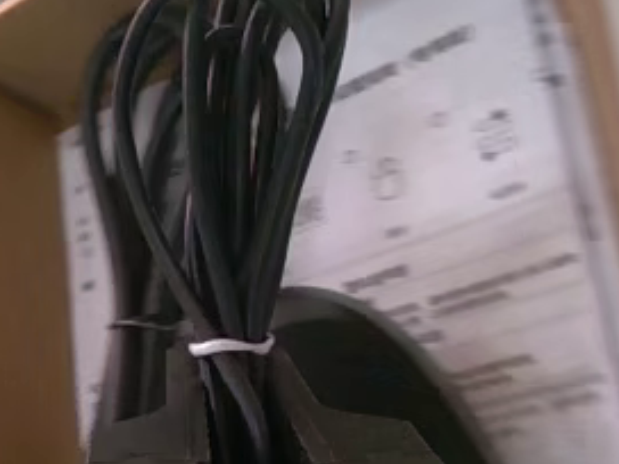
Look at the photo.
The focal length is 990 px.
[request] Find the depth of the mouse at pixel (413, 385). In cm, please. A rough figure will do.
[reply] Approximately 24 cm.
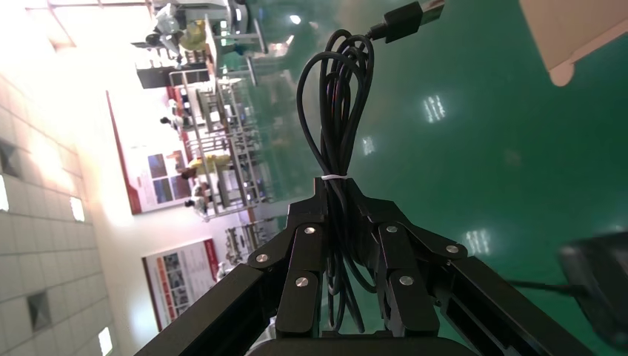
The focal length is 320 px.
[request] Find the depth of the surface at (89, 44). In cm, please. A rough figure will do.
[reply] Approximately 501 cm.
